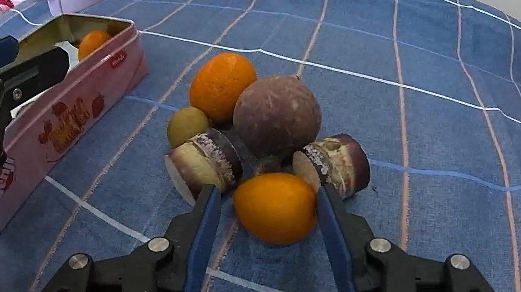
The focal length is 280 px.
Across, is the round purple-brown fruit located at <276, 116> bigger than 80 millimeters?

no

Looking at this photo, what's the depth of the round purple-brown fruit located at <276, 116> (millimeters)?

134 millimeters

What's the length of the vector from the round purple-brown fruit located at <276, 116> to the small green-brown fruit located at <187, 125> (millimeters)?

52 millimeters

